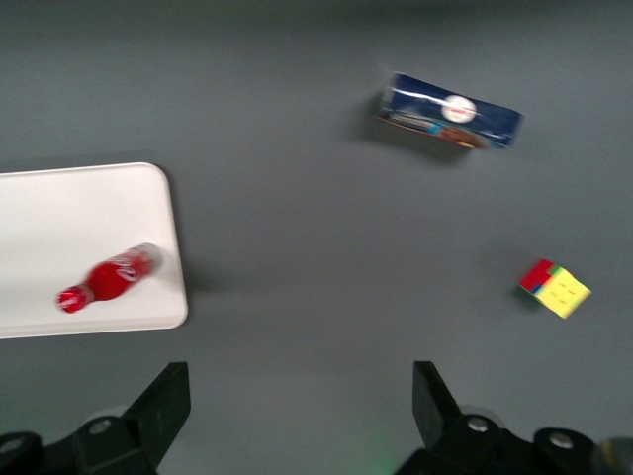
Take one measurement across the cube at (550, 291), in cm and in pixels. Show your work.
Actual size ≈ 5.9 cm
Edge pixels: (541, 303), (568, 271)
Apparent size = √((568 − 541)² + (303 − 271)²) = 42 px
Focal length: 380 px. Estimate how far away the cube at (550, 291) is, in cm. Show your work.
Distance from the camera = focal length × actual size ÷ apparent size = 380 × 5.9 ÷ 42 = 53.4 cm
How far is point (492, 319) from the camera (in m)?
0.619
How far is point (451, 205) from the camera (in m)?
0.581
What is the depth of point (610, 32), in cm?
52.8
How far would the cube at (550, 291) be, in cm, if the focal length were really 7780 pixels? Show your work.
Distance from the camera = focal length × actual size ÷ apparent size = 7780 × 5.9 ÷ 42 = 1092.9 cm
